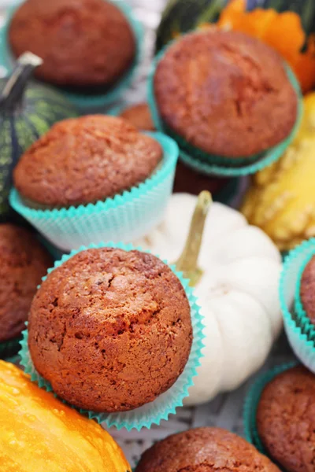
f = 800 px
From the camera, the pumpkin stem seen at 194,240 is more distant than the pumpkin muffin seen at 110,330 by 6.0 cm.
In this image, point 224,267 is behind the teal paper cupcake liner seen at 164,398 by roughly 6.3 cm.
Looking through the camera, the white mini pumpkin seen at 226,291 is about 35.2 cm away.
